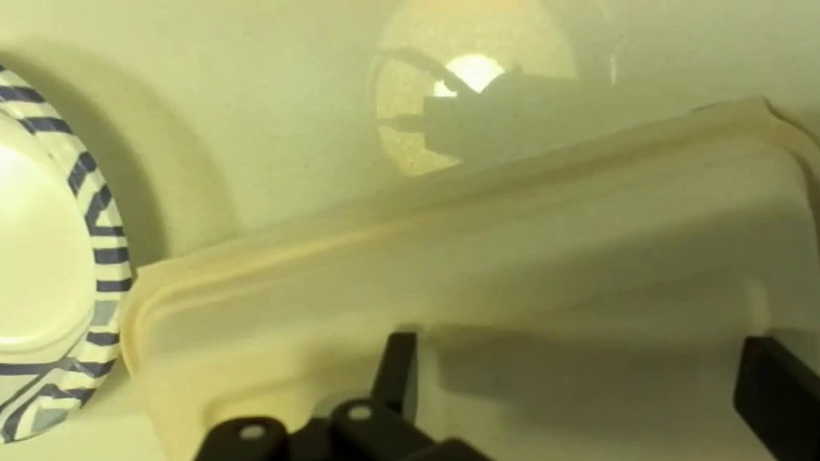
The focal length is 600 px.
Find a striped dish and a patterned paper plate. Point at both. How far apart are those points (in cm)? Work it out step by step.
Striped dish: at (5, 401), depth ≈ 23.9 cm
Patterned paper plate: at (30, 226), depth ≈ 23.9 cm
Offset in the image plane ≈ 7.1 cm
Depth offset = 23.9 - 23.9 = 0.0 cm
Straight-line distance = √(offset in the image plane² + depth offset²) = √(7.1² + 0.0²) = 7.1 cm
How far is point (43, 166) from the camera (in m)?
0.23
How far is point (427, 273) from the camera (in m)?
0.16
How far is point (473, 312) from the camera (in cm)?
16.3
